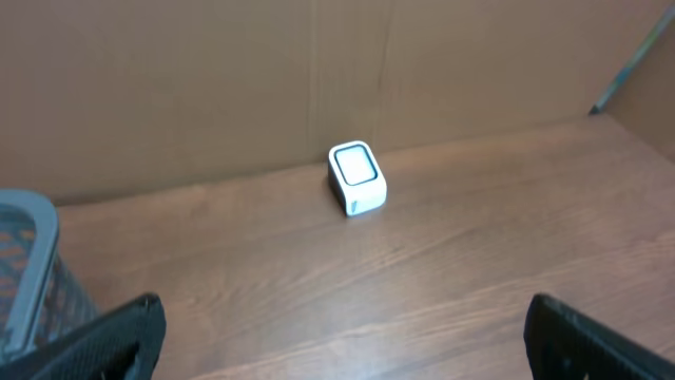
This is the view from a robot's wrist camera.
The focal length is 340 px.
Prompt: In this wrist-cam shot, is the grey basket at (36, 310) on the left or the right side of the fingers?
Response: From what I can see, left.

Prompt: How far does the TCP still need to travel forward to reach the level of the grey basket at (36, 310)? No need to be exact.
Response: Still 0.13 m.

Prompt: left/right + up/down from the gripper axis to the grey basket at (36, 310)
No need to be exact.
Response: Shift 0.24 m left and 0.13 m down.

